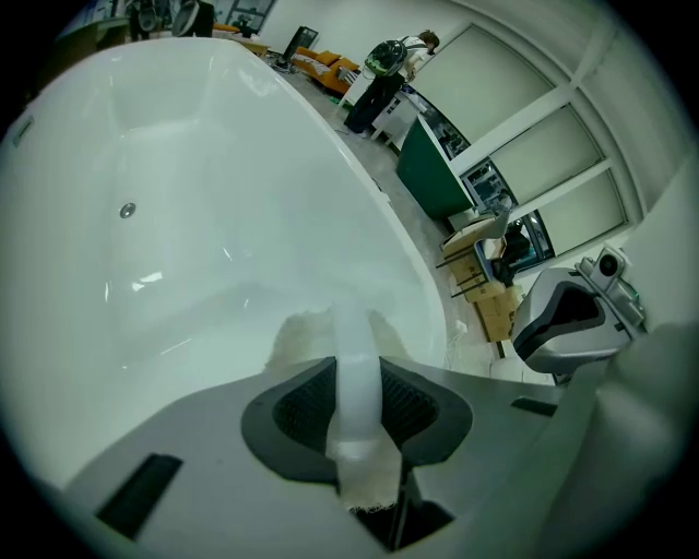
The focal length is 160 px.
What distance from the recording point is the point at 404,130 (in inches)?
77.61

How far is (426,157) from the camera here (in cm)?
152.6

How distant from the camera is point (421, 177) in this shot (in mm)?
1706

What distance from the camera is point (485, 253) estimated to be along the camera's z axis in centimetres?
128.3

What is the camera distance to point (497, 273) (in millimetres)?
1373

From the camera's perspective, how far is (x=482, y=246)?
127.7cm

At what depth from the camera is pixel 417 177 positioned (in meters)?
1.73

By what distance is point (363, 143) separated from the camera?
67.26 inches

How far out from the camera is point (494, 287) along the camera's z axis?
55.43 inches
